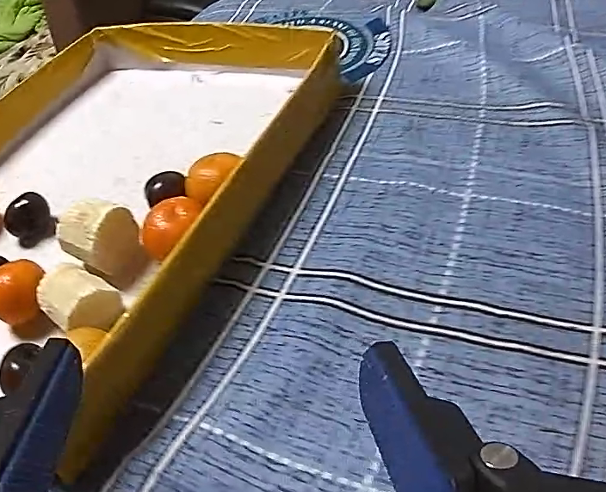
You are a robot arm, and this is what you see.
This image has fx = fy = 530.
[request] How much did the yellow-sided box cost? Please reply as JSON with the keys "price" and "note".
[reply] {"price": null, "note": "The photo can't show what the box cost."}
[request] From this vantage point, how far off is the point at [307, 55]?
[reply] Approximately 35.5 cm.
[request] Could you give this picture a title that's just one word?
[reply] Harvest
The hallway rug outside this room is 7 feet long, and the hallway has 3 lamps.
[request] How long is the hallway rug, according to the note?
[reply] 7 feet long
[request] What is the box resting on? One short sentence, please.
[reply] It is resting on a blue cloth with white and dark lines.
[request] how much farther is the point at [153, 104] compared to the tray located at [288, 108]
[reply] Approximately 9.9 cm.
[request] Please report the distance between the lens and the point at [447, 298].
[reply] Approximately 22.1 cm.
